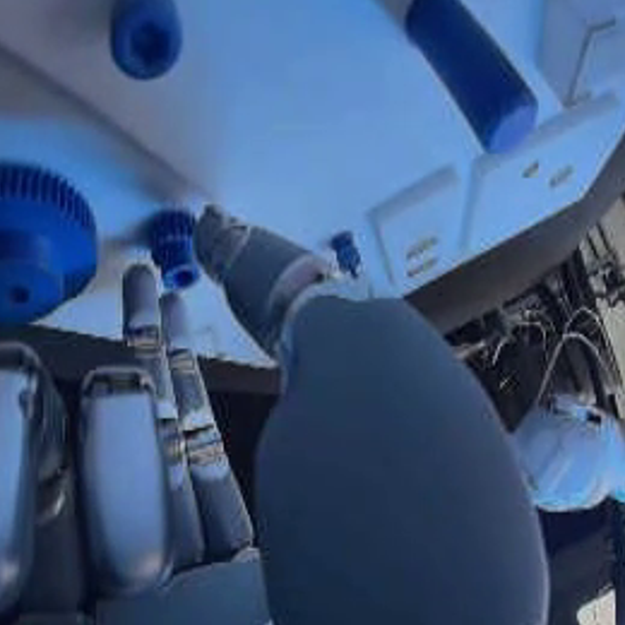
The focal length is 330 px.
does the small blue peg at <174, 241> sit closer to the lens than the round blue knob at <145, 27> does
No
